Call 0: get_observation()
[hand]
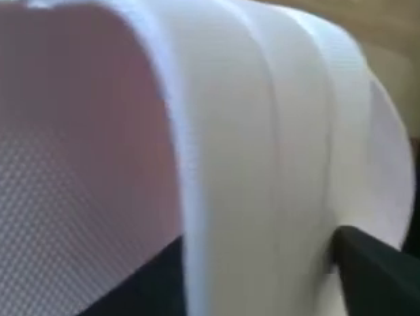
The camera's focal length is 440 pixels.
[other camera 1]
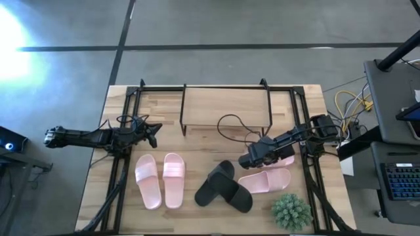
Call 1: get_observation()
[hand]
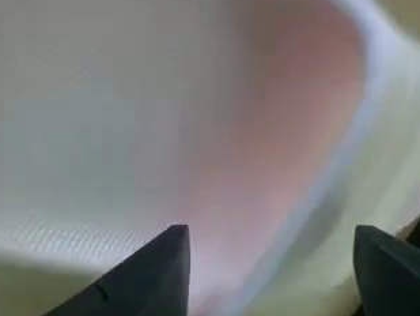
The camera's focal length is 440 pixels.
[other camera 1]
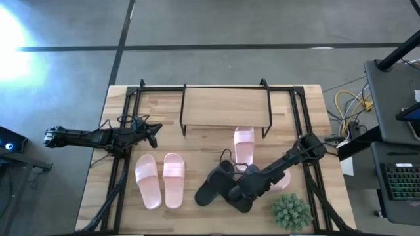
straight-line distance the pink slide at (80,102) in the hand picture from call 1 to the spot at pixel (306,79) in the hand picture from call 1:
0.08 m
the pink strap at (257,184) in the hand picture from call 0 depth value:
0.09 m
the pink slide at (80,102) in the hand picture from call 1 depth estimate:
0.13 m
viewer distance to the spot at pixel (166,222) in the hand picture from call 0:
0.12 m
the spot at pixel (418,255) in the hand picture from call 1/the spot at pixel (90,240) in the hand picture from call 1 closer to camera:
The spot at pixel (418,255) in the hand picture from call 1
